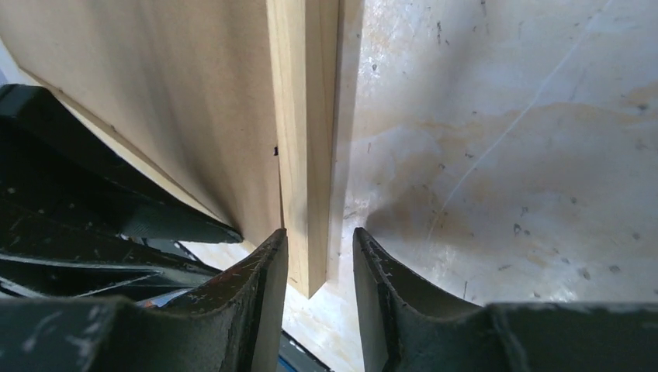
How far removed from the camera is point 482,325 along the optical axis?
1.35 inches

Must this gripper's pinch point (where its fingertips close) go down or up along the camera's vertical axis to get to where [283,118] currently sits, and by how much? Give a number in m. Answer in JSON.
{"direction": "up", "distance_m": 0.046}

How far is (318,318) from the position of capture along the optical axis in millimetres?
237

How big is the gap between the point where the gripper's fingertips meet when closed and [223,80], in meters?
0.081

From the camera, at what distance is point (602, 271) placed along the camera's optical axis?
0.092m

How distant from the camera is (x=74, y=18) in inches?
8.98

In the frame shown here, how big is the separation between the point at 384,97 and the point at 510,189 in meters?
0.047

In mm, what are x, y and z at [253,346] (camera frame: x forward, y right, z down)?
(74, -17, 35)

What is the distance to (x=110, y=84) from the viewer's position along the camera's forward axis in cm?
24.7

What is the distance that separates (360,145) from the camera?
0.125 metres

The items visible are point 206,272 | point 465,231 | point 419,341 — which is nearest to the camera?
point 419,341

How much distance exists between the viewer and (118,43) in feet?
0.667

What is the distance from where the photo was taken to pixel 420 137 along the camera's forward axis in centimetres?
10.7

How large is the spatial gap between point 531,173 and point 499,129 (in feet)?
0.049

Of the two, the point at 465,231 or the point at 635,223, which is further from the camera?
the point at 465,231

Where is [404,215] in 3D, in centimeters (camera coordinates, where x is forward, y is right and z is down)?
(12.9, 2.9, 1.0)

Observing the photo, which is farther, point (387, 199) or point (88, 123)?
point (88, 123)

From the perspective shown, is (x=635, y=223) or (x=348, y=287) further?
(x=348, y=287)

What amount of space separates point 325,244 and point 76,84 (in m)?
0.290

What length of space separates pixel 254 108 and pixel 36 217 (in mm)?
99

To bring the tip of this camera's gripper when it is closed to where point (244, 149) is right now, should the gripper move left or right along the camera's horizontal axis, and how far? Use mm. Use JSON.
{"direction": "left", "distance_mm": 38}

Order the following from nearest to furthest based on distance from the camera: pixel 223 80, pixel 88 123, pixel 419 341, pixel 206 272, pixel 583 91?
pixel 419 341 < pixel 583 91 < pixel 223 80 < pixel 206 272 < pixel 88 123

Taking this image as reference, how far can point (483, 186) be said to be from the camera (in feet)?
0.333

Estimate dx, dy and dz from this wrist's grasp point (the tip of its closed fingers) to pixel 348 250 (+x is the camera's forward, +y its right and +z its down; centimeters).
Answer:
(1.8, 1.4, 1.1)

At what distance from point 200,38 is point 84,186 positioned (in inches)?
3.67

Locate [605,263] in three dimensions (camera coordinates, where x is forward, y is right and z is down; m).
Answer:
(0.090, 0.075, 0.021)

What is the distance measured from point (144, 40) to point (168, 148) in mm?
75
